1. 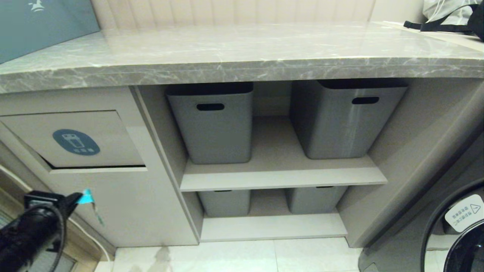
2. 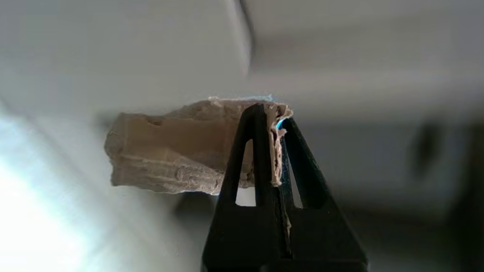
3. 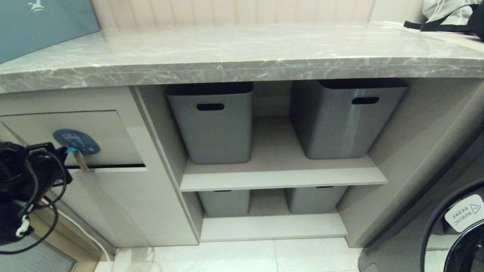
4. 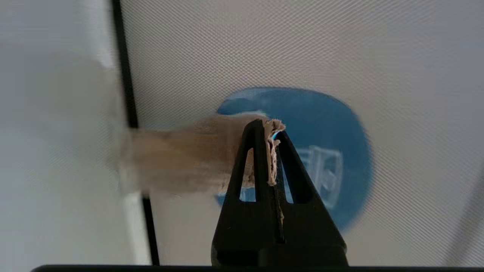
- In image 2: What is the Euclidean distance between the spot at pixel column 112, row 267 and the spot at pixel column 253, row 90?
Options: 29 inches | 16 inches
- 29 inches
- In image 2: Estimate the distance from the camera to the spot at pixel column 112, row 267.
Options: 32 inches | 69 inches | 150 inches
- 32 inches
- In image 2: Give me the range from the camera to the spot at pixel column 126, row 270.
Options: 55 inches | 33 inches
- 33 inches
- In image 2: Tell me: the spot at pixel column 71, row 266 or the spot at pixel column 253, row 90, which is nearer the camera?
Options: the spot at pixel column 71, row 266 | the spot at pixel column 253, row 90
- the spot at pixel column 253, row 90
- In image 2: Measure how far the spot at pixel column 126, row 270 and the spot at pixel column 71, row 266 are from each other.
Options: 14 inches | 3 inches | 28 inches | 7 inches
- 7 inches
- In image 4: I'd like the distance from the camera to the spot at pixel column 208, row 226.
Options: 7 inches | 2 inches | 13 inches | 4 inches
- 7 inches
